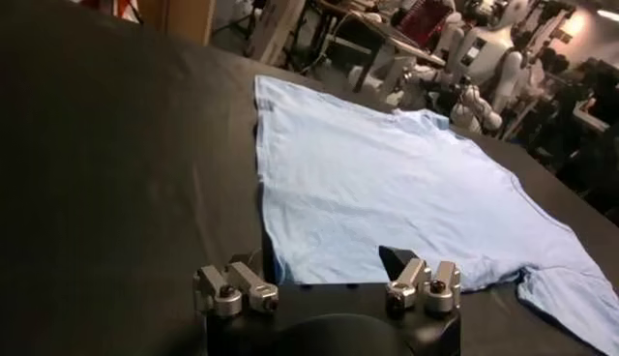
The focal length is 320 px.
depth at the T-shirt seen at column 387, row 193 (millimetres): 375
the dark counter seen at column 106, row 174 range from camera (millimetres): 273
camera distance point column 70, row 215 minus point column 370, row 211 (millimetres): -104
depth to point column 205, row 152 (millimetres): 336
